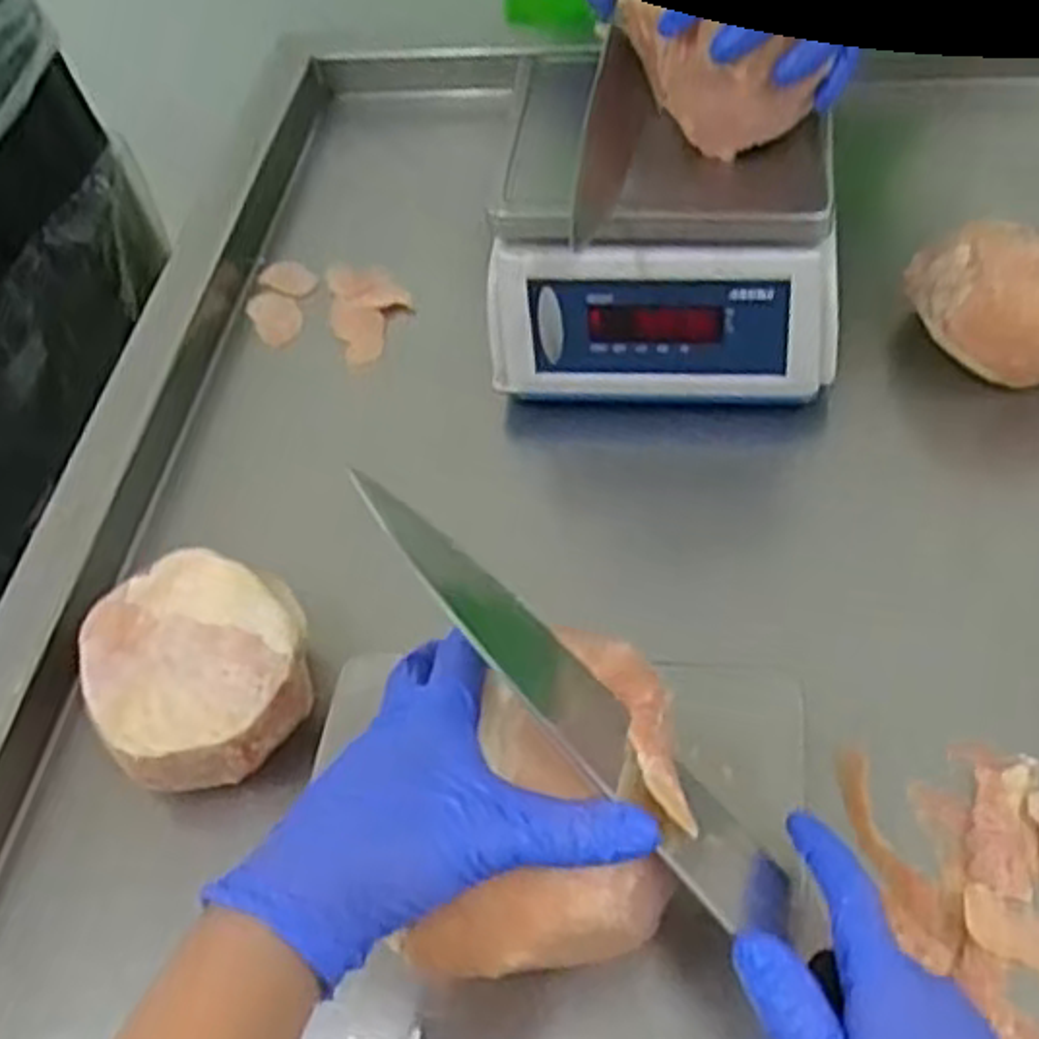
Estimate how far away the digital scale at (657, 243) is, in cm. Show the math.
Edge pixels: (616, 31), (616, 401)
Real size ≈ 25.0 cm
Size in the image = 401 - 31 = 370 px
Focal length ≈ 1130 px
Depth = focal length × real size / size in the image = 1130 × 25.0 / 370 = 76.4 cm
